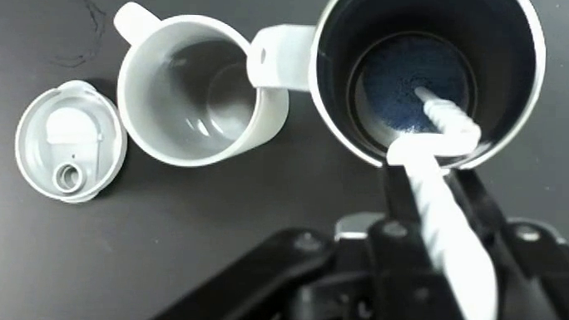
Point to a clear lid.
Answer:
[71,140]

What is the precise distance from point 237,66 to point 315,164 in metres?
0.095

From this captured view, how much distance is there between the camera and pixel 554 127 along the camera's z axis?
0.430 m

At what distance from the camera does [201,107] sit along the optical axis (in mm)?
460

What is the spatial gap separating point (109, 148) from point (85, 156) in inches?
0.78

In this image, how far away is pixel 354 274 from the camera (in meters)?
0.121

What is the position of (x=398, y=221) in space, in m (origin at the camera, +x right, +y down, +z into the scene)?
(0.025, 0.013, 0.131)

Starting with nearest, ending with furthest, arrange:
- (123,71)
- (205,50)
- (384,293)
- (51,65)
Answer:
(384,293) < (123,71) < (205,50) < (51,65)

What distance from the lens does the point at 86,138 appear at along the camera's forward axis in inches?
19.02

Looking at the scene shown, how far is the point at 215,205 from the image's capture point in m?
0.480

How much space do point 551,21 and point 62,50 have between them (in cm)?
37.6

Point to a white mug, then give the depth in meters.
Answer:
(141, 103), 0.368 meters

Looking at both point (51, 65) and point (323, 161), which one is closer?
point (323, 161)

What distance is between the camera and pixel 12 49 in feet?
1.656

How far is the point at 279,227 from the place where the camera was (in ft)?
1.551

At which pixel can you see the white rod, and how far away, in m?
(449, 228), 0.134 m

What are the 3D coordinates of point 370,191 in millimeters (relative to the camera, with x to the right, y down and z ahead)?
(65, 24, 457)

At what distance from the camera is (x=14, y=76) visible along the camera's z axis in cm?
50.6

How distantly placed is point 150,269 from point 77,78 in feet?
0.535

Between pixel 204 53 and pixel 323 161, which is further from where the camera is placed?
pixel 323 161
